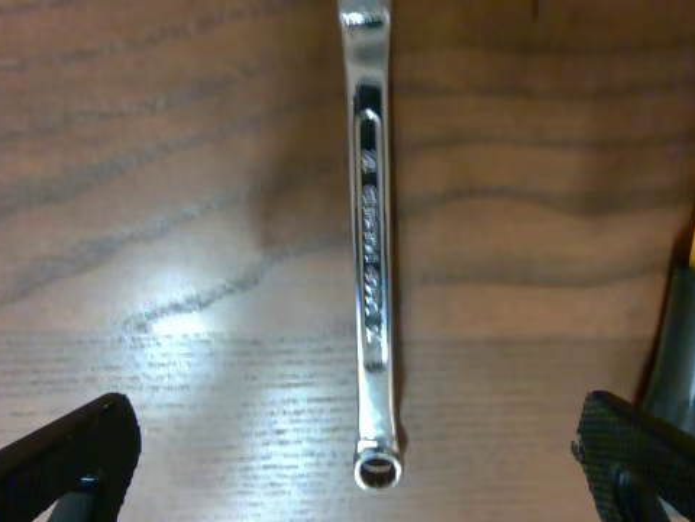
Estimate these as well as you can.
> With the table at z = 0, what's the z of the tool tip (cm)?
roughly 4.6 cm
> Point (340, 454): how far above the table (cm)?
roughly 0.0 cm
